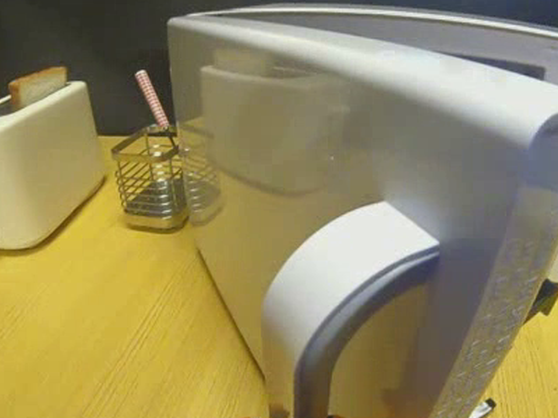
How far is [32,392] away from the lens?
28.5 centimetres

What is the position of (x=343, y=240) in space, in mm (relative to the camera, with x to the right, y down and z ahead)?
(16, 9, 113)

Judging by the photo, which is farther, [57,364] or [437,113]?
[57,364]

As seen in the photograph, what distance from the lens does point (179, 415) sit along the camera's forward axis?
27.2cm

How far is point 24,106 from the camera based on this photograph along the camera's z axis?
451 mm

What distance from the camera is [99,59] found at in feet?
2.510

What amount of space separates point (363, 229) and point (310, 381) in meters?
0.046

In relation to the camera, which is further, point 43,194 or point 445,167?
point 43,194

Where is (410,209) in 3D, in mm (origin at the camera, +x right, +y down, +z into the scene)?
(33, 0, 112)

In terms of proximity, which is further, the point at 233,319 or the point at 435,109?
the point at 233,319

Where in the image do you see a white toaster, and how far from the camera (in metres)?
[18,166], 0.425 metres

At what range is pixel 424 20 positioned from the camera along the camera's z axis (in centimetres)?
29.2

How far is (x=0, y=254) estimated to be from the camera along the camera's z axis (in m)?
0.461

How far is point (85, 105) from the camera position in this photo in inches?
22.31

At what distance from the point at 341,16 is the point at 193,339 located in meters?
0.301

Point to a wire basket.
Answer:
(161, 180)

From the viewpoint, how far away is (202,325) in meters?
0.358

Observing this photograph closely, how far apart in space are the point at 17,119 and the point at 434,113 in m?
0.450

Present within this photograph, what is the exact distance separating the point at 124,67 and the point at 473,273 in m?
0.810
